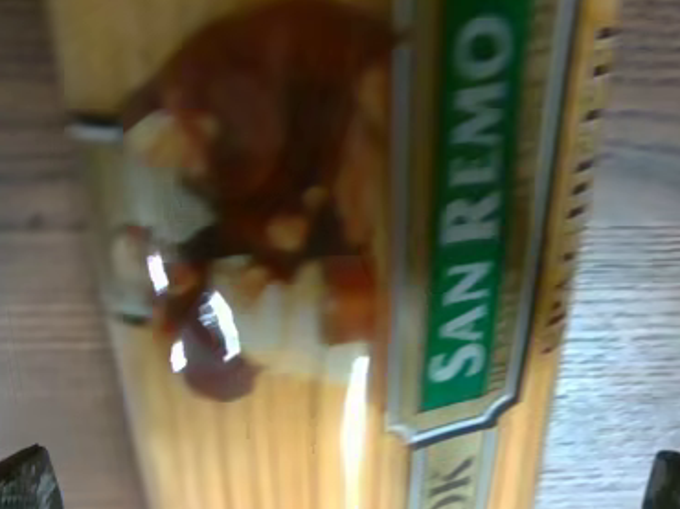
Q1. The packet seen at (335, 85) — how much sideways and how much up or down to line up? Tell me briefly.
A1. You'd go 0.1 inches left and 2.4 inches up.

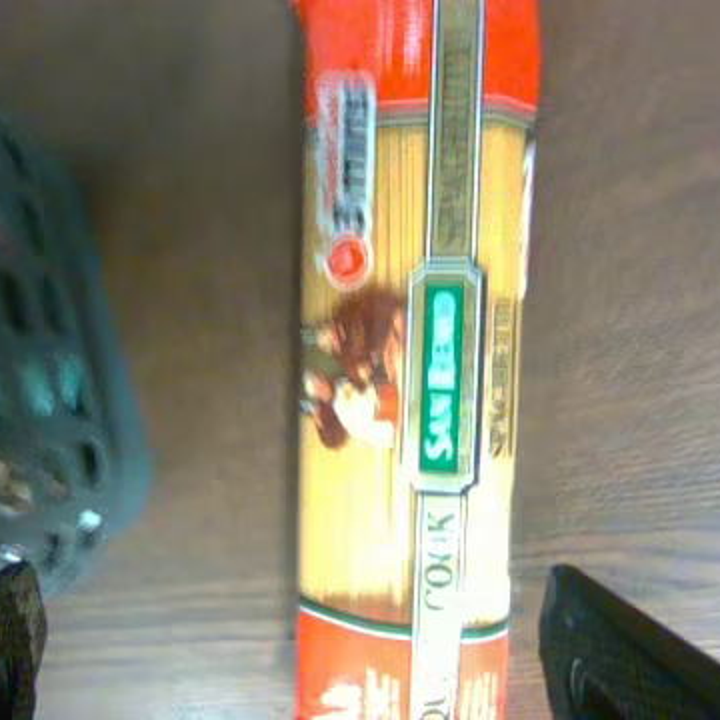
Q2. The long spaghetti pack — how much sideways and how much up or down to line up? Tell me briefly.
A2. You'd go 1.6 inches right and 2.5 inches up.

